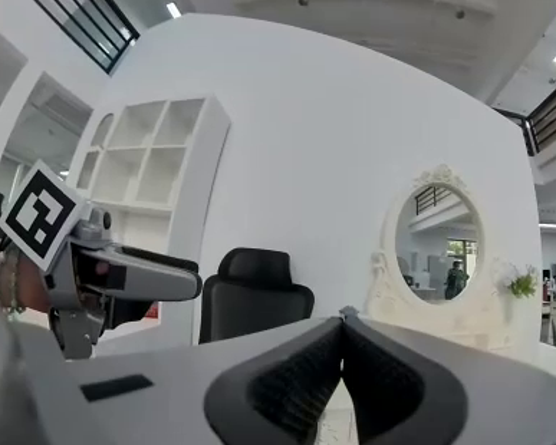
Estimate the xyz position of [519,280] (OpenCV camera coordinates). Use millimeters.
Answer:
(1034, 292, 560)

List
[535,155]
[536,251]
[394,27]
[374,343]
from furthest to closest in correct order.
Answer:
1. [394,27]
2. [535,155]
3. [536,251]
4. [374,343]

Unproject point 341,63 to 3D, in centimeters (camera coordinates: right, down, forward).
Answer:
(36.2, -108.2, 121.8)

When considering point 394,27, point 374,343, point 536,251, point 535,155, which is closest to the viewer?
point 374,343

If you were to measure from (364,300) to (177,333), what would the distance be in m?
0.918

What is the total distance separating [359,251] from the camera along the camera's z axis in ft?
3.156

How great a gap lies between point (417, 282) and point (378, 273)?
7.95 inches

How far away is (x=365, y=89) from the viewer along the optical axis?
1.116 m

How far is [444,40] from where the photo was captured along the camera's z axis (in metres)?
2.483

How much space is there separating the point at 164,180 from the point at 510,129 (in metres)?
2.131

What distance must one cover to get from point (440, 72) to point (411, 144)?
422.6 centimetres

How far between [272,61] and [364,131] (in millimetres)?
937

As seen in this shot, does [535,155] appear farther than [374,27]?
No

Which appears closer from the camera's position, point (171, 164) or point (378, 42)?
point (171, 164)

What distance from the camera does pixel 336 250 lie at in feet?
3.286

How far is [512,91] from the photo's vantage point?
2.244 meters

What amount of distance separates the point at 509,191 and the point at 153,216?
78.77 inches

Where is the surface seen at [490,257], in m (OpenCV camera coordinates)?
(0.967, 0.187, 0.687)

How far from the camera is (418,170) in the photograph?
0.920 m

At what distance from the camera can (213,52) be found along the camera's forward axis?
1643 mm

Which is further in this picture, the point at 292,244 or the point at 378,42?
the point at 378,42

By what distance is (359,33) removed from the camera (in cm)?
312.4

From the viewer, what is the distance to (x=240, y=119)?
1347mm
